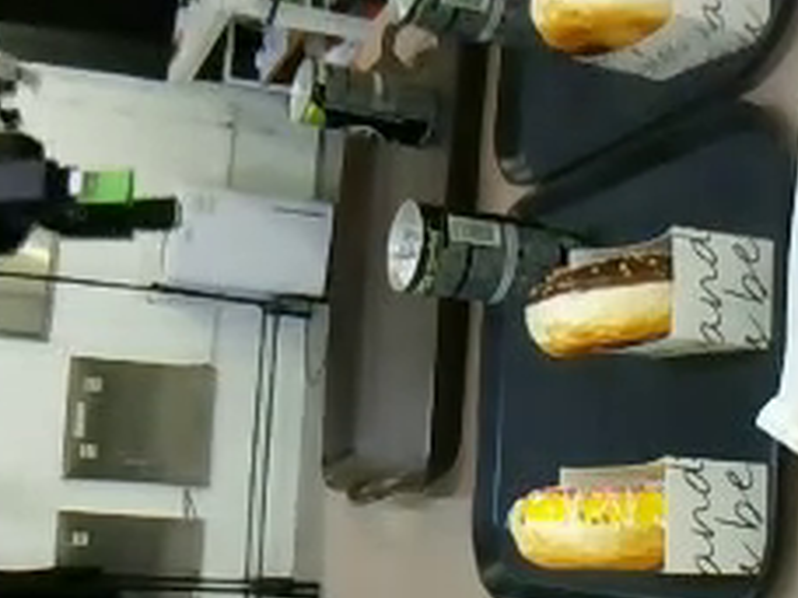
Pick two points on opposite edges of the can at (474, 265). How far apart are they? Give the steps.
Actual span ≈ 4.7 cm
Opposite edges: (469, 300), (484, 214)
Span in pixels = √((484 − 469)² + (300 − 214)²) = 87 px
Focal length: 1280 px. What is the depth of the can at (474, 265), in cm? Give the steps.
Depth = focal length × actual span ÷ span in pixels = 1280 × 4.7 ÷ 87 = 69.1 cm
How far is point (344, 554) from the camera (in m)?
1.076
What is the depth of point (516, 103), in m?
0.767
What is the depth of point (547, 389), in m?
0.734
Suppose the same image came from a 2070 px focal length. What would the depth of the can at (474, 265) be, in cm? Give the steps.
Depth = focal length × actual span ÷ span in pixels = 2070 × 4.7 ÷ 87 = 111.8 cm
